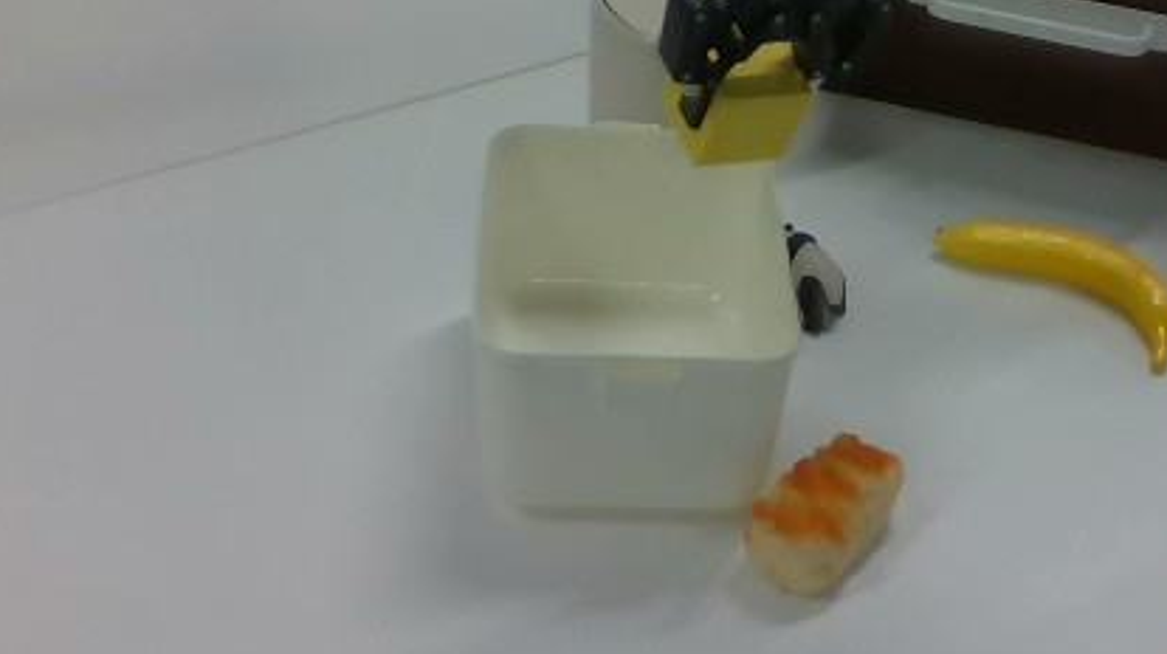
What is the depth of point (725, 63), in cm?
98.2
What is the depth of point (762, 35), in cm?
96.7
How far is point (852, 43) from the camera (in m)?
1.01
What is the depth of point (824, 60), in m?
1.01
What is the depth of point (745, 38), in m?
0.97
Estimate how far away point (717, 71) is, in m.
0.98
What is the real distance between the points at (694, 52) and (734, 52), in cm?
2.3
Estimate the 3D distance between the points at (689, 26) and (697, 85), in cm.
5.9
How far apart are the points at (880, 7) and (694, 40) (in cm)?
11.7
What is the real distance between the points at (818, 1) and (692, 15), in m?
0.07
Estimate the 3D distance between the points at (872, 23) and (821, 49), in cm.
3.5
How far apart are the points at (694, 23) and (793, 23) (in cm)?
6.5
